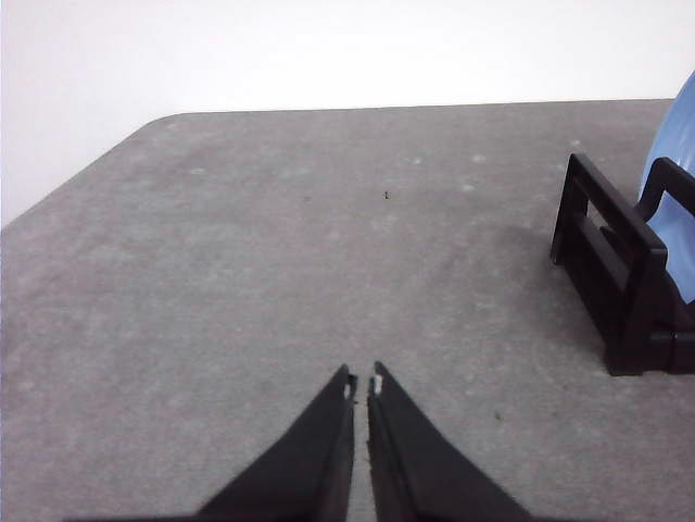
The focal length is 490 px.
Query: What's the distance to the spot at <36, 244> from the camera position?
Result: 17.1 inches
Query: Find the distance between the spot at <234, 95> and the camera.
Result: 28.5 inches
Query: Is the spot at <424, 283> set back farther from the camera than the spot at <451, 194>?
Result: No
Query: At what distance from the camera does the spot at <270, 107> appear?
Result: 28.7 inches
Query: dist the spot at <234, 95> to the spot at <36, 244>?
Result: 15.0 inches
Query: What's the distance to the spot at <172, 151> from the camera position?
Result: 24.1 inches
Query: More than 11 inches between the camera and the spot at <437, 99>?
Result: Yes
